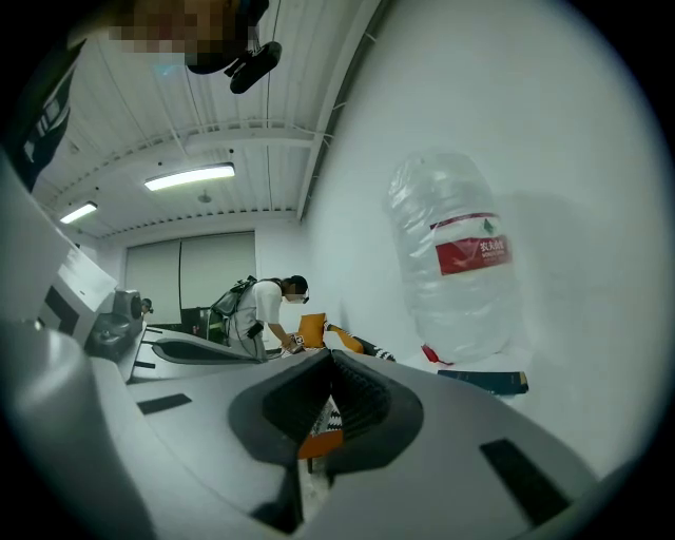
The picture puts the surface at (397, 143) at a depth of 0.66 metres.
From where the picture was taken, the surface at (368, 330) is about 1.14 metres away.
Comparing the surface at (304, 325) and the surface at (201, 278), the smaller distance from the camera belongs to the surface at (304, 325).
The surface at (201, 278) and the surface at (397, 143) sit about 3.78 metres from each other.
